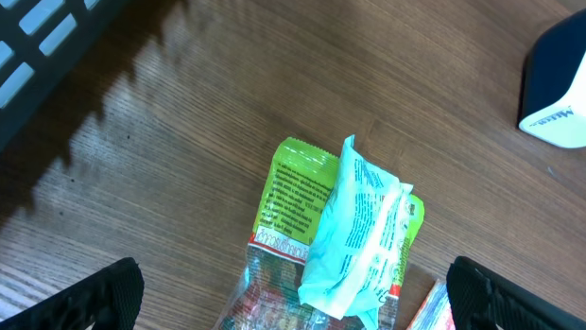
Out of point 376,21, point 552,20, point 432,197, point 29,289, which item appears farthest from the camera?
point 552,20

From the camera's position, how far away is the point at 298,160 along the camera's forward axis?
0.234m

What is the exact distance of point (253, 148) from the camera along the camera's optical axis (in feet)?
0.805

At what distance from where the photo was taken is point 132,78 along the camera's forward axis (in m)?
0.231

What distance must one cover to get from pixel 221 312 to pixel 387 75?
0.250m

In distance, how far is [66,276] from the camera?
0.648ft

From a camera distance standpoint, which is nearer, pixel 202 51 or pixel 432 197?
pixel 202 51

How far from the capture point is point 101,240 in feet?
0.676

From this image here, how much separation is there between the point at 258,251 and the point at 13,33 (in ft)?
0.575

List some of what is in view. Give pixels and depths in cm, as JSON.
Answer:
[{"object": "snack packets", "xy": [296, 199], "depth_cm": 22.6}]

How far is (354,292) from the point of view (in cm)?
18.9

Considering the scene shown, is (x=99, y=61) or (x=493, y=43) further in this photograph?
(x=493, y=43)

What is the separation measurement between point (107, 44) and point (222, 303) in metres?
0.209

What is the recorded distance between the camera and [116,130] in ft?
0.726

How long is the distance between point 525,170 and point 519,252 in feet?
0.285

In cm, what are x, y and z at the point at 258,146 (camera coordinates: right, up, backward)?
(-2.7, 1.5, -24.7)

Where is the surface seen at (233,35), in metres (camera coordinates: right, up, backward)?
(-0.050, 0.109, -0.259)

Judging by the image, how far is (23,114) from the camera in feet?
0.641
